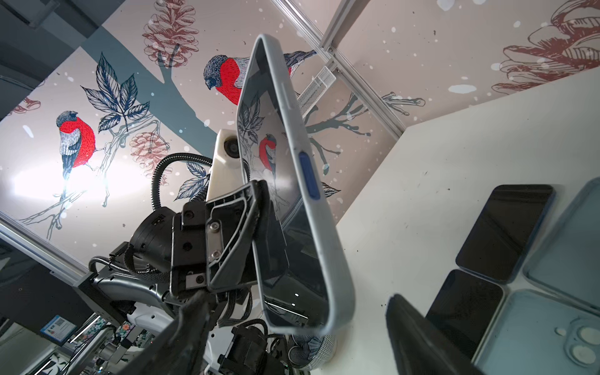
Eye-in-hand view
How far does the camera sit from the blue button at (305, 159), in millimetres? I'd estimate 88 millimetres.
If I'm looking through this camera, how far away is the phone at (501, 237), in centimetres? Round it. Around 30 centimetres.
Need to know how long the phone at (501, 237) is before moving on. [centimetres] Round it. About 15 centimetres, I think.
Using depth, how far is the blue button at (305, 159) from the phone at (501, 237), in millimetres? Around 359 millimetres.
